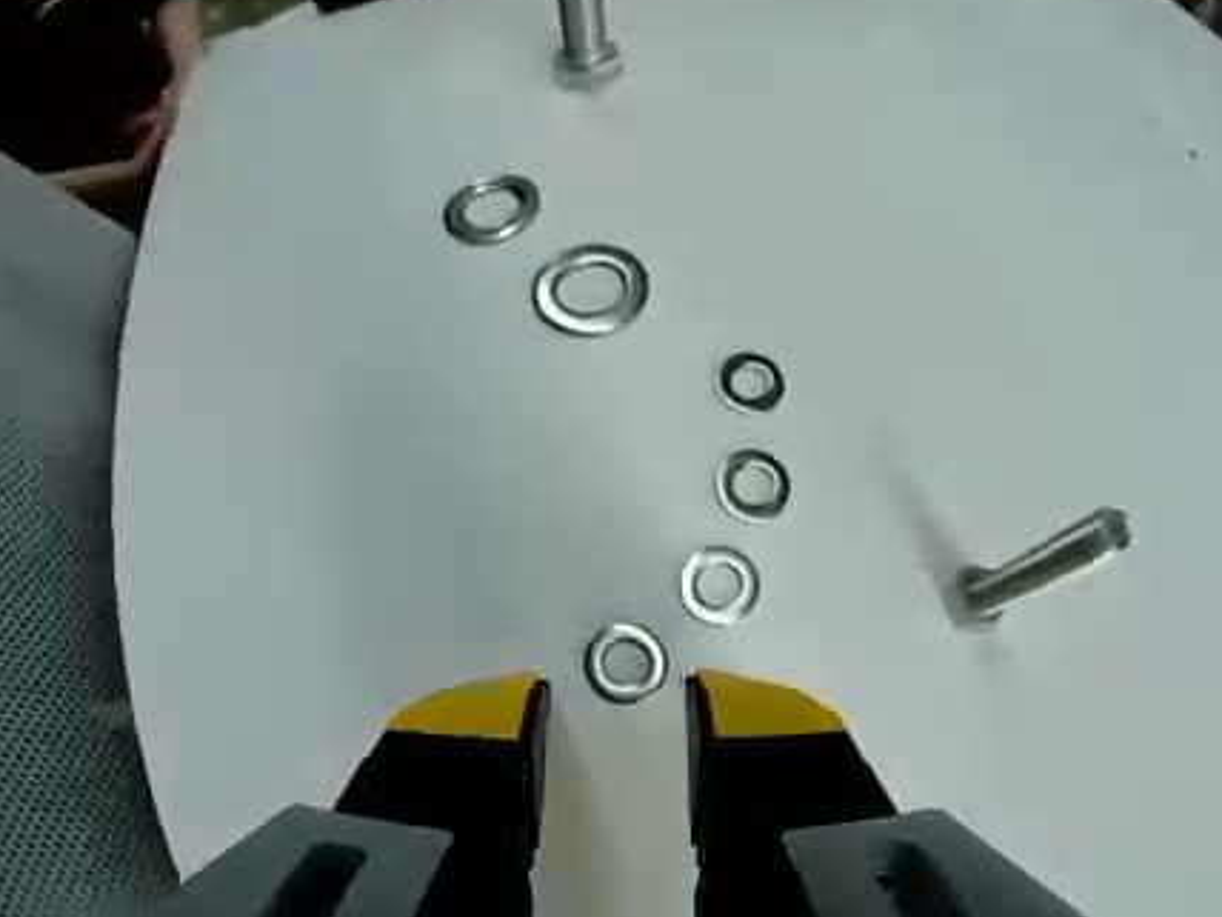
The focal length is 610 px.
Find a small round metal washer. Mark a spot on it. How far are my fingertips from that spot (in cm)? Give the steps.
Where the fingertips would meet: pixel (634, 658), depth ≈ 12.8 cm
Small round metal washer: pixel (586, 258), depth ≈ 19.8 cm
Forward = object depth - fingertip depth = 19.8 - 12.8 = 7.0 cm
Right of the fingertips ≈ -1.0 cm
Down from the fingertips ≈ -10.7 cm
Distance = sqrt(forward^2 + right^2 + down^2) = sqrt(7.0^2 + (-1.0)^2 + (-10.7)^2) = 12.8 cm
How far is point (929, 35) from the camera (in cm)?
27.0
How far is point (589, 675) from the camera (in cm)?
13.6
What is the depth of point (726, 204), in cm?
20.5
